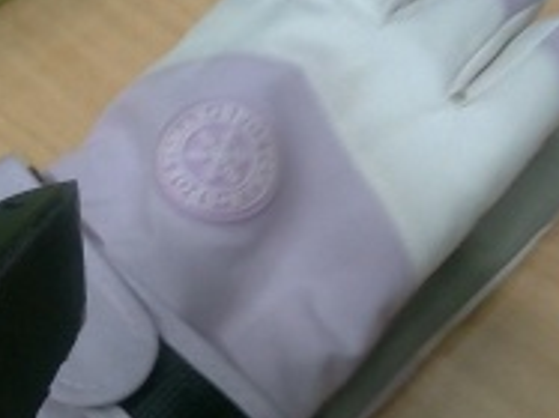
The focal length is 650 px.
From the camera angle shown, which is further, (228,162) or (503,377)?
(503,377)

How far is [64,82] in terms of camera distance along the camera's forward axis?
0.267 meters

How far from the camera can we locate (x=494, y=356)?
0.634 feet

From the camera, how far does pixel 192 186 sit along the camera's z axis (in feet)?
0.473

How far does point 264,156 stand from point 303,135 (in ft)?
0.040

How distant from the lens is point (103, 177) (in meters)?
0.159

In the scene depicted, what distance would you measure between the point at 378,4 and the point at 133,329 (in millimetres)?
107

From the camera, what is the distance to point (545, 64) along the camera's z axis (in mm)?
171

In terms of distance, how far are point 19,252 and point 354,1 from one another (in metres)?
0.128

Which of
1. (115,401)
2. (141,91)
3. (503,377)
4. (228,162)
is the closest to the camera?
(115,401)

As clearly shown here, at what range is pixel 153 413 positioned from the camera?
125 mm

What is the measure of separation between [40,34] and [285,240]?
0.196m

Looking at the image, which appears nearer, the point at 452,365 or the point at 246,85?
the point at 246,85

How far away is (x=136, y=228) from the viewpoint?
14.7 centimetres

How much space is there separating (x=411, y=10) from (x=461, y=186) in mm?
56

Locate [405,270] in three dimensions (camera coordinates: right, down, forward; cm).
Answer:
(2.7, 1.3, 14.4)

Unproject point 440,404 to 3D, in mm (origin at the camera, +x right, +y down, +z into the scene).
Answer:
(46, 55, 186)

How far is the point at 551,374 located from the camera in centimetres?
19.0

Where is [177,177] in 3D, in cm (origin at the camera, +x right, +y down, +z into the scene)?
(-2.3, -0.7, 14.5)

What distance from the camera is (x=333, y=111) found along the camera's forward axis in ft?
0.520

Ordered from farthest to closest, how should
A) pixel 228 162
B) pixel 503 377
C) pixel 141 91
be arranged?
pixel 503 377 → pixel 141 91 → pixel 228 162

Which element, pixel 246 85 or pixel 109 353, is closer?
pixel 109 353

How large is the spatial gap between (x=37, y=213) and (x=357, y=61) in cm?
10.4
